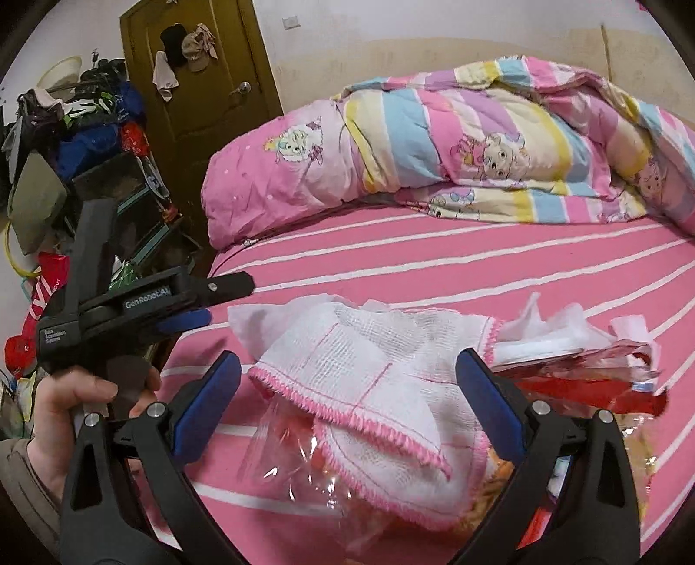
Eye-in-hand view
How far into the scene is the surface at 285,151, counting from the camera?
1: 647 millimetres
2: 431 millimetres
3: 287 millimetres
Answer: 2
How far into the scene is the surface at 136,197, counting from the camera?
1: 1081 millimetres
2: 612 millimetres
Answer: 1
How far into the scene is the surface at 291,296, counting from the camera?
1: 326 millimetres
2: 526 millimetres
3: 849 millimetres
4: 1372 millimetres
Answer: 1
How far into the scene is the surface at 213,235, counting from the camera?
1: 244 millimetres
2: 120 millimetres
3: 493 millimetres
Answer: 3
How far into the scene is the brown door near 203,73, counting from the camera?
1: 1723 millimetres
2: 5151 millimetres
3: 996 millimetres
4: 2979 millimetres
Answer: 3
